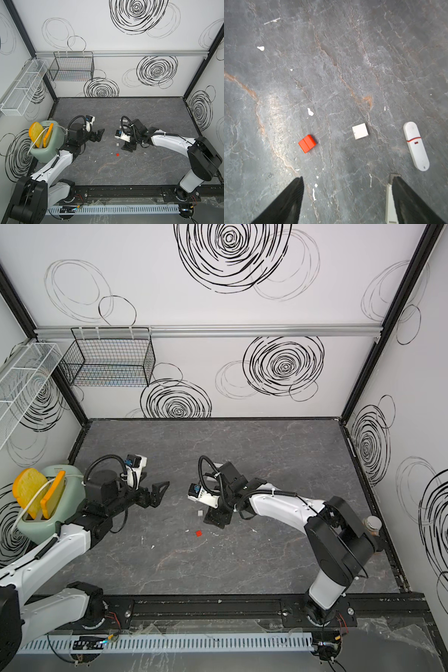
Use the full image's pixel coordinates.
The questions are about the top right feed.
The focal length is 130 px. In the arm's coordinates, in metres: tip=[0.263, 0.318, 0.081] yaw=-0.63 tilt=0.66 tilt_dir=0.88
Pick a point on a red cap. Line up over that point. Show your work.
Red cap: pixel (307, 143)
Where the gripper would land: (346, 163)
Gap right in the picture ≈ -0.050 m
Gap up in the picture ≈ 0.024 m
Picture right, in the arm's axes = (cos(yaw), sin(yaw)) = (cos(-0.63), sin(-0.63)) = (0.808, -0.589)
Picture up, in the arm's axes = (-sin(yaw), cos(yaw)) = (0.589, 0.808)
Move = gap right × picture right + gap up × picture up = -0.050 × (0.808, -0.589) + 0.024 × (0.589, 0.808) = (-0.026, 0.049) m
Target = tip + move = (0.263, 0.318) + (-0.026, 0.049) = (0.237, 0.367) m
Length of the move = √((-0.026)² + 0.049²) = 0.055 m
Lined up to begin with (within 0.02 m)? 0.055 ≥ 0.02, so no
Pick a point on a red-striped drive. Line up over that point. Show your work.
Red-striped drive: pixel (416, 146)
Where the gripper would land: (346, 163)
Gap right in the picture ≈ 0.092 m
Gap up in the picture ≈ 0.022 m
Picture right, in the arm's axes = (cos(yaw), sin(yaw)) = (cos(-0.63), sin(-0.63)) = (0.808, -0.589)
Picture up, in the arm's axes = (-sin(yaw), cos(yaw)) = (0.589, 0.808)
Move = gap right × picture right + gap up × picture up = 0.092 × (0.808, -0.589) + 0.022 × (0.589, 0.808) = (0.087, -0.036) m
Target = tip + move = (0.263, 0.318) + (0.087, -0.036) = (0.350, 0.282) m
Length of the move = √(0.087² + (-0.036)²) = 0.094 m
Lined up to begin with (within 0.02 m)? 0.094 ≥ 0.02, so no
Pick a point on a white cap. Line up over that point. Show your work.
White cap: pixel (360, 131)
Where the gripper would land: (346, 163)
Gap right in the picture ≈ 0.018 m
Gap up in the picture ≈ 0.039 m
Picture right, in the arm's axes = (cos(yaw), sin(yaw)) = (cos(-0.63), sin(-0.63)) = (0.808, -0.589)
Picture up, in the arm's axes = (-sin(yaw), cos(yaw)) = (0.589, 0.808)
Move = gap right × picture right + gap up × picture up = 0.018 × (0.808, -0.589) + 0.039 × (0.589, 0.808) = (0.038, 0.021) m
Target = tip + move = (0.263, 0.318) + (0.038, 0.021) = (0.301, 0.339) m
Length of the move = √(0.038² + 0.021²) = 0.043 m
Lined up to begin with (within 0.02 m)? 0.043 ≥ 0.02, so no
